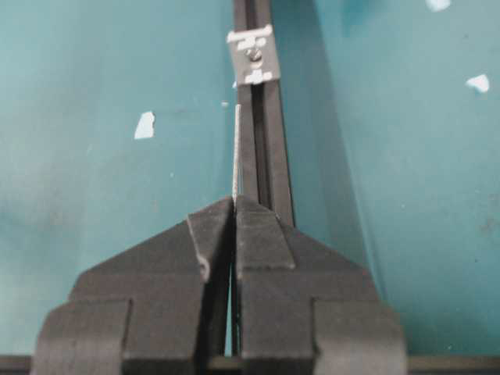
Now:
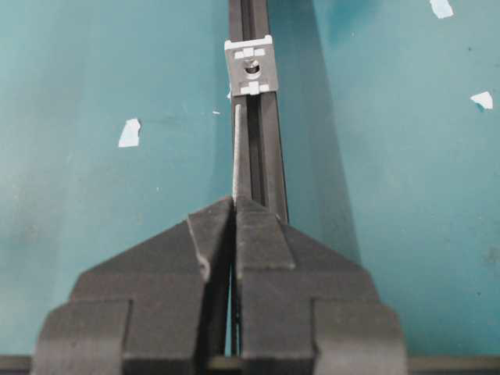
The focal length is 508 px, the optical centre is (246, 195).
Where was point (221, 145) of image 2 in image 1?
[230, 134]
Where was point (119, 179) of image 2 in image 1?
[135, 168]
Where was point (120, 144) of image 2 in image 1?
[136, 137]
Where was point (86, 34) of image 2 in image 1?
[101, 36]
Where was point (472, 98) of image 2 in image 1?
[468, 81]
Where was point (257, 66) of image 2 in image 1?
[259, 55]
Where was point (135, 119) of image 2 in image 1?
[149, 112]
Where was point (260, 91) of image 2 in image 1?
[263, 79]
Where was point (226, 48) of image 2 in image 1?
[230, 39]
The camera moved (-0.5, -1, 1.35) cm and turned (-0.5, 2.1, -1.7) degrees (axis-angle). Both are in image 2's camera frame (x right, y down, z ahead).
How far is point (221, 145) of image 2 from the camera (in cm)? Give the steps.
Same point in image 1: (230, 134)
Lens distortion: small
Without the rotation = (230, 134) rotated by (0.5, -2.1, 1.7) degrees = (213, 129)
Disparity in y = 129 − 145 = -16 px
Pixels from centre = 129 − 195 = -66 px
Depth = (focal length × move down − pixels from centre × move ahead) ÷ disparity = (508 × (-1) − (-66) × 1.35) ÷ (-16) = (-508 − (-89.1)) ÷ (-16) = -418.9 ÷ (-16) = 26.2 cm
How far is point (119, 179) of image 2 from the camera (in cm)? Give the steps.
Same point in image 1: (135, 168)
Lens distortion: small
Without the rotation = (135, 168) rotated by (0.5, -2.1, 1.7) degrees = (116, 160)
Disparity in y = 160 − 179 = -19 px
Pixels from centre = 160 − 195 = -35 px
Depth = (focal length × move down − pixels from centre × move ahead) ÷ disparity = (508 × (-1) − (-35) × 1.35) ÷ (-19) = (-508 − (-47.25)) ÷ (-19) = -460.75 ÷ (-19) = 24.2 cm
